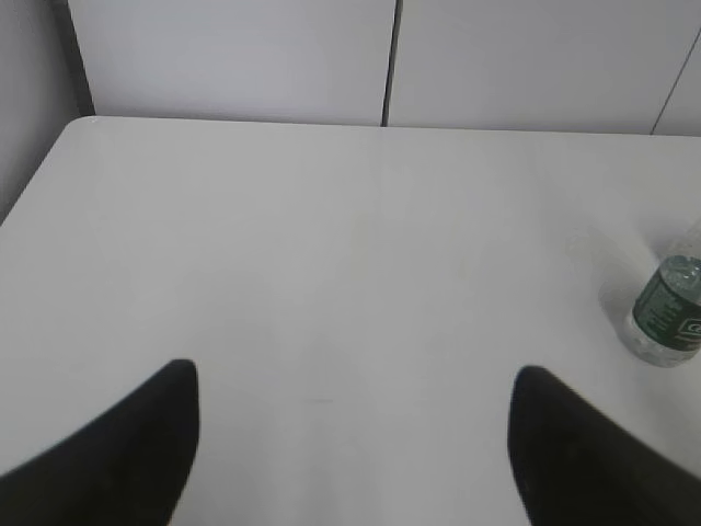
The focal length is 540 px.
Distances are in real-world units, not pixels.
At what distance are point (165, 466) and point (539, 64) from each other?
72.2 centimetres

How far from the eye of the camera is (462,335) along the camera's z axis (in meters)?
0.466

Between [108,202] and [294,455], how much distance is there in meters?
0.345

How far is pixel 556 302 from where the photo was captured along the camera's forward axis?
50.4 cm

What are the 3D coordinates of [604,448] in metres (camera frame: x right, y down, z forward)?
(0.040, 0.032, 0.085)

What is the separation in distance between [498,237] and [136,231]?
37.1 centimetres

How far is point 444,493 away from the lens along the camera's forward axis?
363 mm

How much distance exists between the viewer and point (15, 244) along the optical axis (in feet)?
1.674

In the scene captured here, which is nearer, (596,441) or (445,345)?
(596,441)

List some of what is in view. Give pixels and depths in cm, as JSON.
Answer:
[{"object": "bottle", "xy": [668, 310], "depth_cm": 42.4}]

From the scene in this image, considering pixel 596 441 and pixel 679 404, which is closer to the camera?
pixel 596 441

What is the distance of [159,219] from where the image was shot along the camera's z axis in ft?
1.814

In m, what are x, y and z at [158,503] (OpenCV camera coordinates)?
(-0.035, 0.047, 0.098)

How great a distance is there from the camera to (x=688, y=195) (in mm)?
654

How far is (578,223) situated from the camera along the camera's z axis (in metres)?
0.599

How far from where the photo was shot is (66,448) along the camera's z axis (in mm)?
82

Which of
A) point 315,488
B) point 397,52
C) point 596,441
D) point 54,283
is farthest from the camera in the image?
point 397,52

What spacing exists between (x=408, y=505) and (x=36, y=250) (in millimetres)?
399
